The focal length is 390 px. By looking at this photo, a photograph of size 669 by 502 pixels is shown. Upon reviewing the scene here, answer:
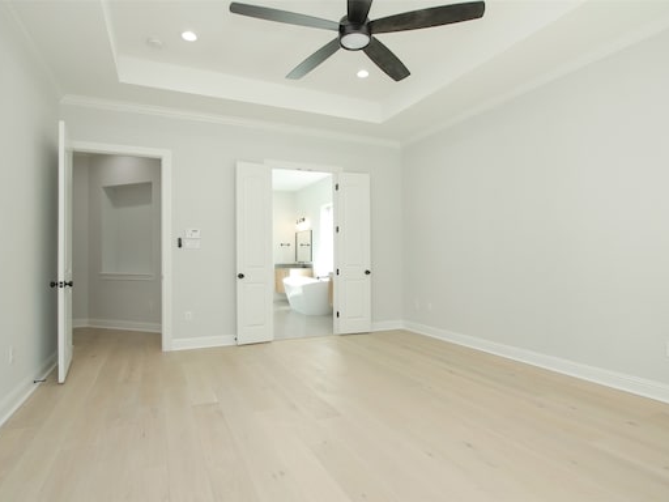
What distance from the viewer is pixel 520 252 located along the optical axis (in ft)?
13.3

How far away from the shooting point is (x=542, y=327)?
12.5ft

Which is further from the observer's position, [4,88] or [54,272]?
[54,272]

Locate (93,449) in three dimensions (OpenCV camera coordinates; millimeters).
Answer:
(-1361, 1116, 2158)

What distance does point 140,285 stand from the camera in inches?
226

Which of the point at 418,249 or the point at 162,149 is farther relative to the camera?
the point at 418,249

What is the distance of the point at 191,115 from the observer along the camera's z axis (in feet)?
15.2

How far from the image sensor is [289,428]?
7.99 ft

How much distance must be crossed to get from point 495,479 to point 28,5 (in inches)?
162

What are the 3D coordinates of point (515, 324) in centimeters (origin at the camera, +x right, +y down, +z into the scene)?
(189, 77, 409)

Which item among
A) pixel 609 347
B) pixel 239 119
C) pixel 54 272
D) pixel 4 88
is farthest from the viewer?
pixel 239 119

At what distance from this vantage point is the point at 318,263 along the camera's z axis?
9017 millimetres

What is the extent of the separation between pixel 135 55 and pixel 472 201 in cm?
397

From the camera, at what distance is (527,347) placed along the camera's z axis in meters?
3.96

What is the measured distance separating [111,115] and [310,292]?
4112mm

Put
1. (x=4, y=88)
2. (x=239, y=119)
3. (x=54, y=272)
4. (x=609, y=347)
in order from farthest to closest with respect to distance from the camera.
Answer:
(x=239, y=119)
(x=54, y=272)
(x=609, y=347)
(x=4, y=88)

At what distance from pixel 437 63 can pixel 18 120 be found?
12.4 feet

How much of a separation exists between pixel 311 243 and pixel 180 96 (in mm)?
5513

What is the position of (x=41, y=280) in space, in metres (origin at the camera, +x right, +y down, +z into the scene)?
(-2.62, 0.26, 3.40)

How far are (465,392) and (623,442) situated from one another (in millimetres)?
1038

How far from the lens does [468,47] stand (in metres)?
3.67

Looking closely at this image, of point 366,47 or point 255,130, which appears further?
point 255,130

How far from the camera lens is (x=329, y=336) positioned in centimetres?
525
